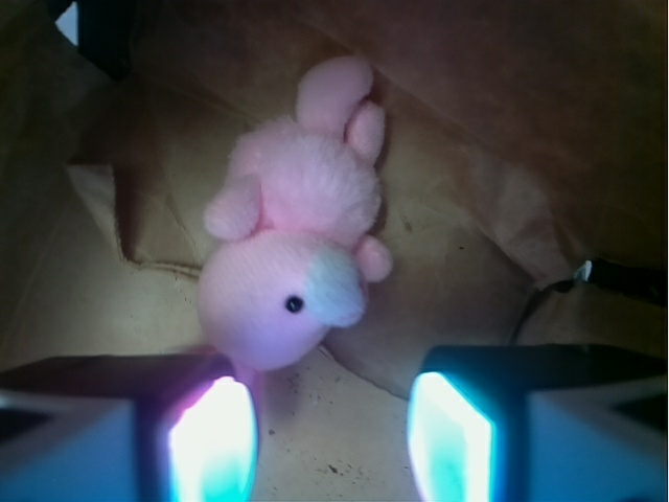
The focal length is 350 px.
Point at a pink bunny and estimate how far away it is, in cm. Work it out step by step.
Location: (294, 211)
Edge pixels: (205, 220), (377, 210)
Span in pixels = sqrt((377 - 205)^2 + (220 - 210)^2) = 172 px
True span: about 4.7 cm
Depth = focal length * true span / span in pixels = 350 * 4.7 / 172 = 9.6 cm
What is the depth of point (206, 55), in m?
0.099
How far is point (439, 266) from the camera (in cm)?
11.6
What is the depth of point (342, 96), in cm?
9.0
